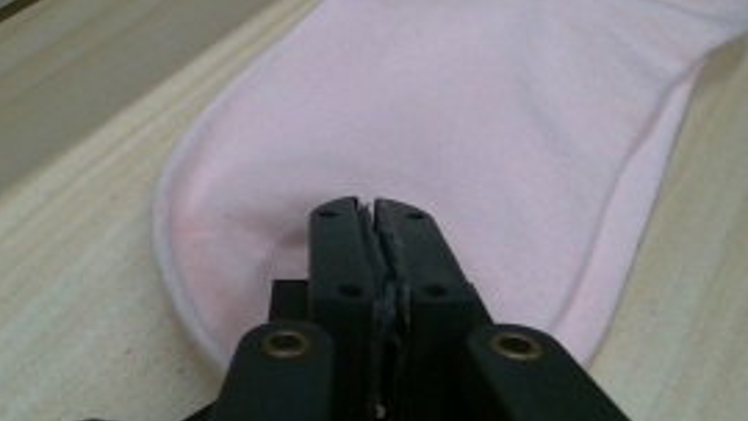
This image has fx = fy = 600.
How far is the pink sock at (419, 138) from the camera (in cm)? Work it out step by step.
Actual size ≈ 9.2 cm
Endpoints: (259, 64), (639, 240)
Size in the image = √((639 - 259)² + (240 - 64)²) = 419 px
Distance = focal length · actual size / size in the image = 600 · 9.2 / 419 = 13.2 cm
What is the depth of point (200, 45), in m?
0.15
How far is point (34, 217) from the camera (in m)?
0.12
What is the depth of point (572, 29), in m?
0.15
